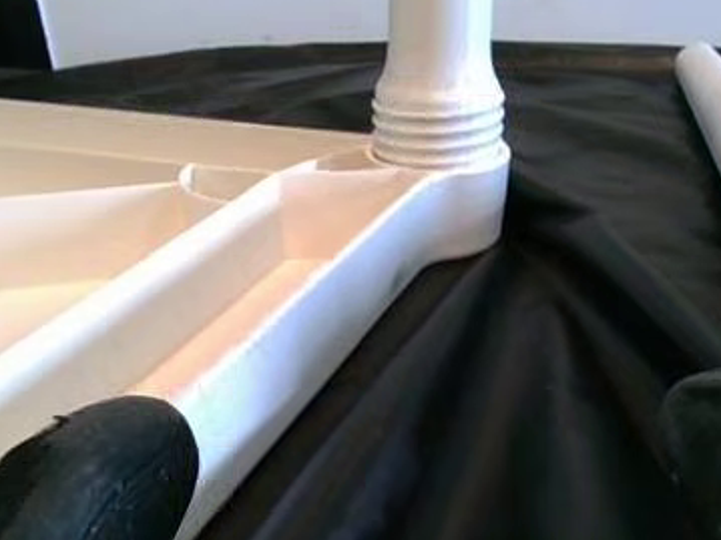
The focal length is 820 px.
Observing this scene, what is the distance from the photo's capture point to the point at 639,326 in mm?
257

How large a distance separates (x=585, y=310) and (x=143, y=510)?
0.217 m

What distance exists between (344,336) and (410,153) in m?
0.093

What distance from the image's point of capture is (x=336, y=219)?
0.988 feet

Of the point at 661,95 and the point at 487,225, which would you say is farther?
the point at 661,95

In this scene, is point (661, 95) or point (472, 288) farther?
point (661, 95)

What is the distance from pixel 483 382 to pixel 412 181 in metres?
0.099

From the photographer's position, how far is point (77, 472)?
0.072 meters

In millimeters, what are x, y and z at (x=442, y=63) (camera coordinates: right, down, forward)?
(29, -74, 299)

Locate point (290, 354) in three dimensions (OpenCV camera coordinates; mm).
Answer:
(-18, 22, 206)

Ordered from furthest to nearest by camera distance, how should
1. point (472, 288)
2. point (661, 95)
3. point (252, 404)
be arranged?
point (661, 95) > point (472, 288) > point (252, 404)

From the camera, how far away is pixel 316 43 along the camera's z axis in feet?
2.206

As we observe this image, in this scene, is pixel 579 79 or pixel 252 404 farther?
pixel 579 79

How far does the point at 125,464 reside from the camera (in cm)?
7.8

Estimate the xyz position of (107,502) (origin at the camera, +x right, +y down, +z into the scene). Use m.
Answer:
(-0.023, 0.021, 0.072)

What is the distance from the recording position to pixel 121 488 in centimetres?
7.5

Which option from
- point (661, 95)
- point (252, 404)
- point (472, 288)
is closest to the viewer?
point (252, 404)

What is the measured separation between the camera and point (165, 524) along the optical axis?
0.087 m

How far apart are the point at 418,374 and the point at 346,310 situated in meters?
0.030

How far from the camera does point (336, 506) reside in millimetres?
175

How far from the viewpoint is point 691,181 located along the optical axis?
1.299 ft

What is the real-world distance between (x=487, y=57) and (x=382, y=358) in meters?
0.132

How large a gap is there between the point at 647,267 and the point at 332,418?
5.59 inches
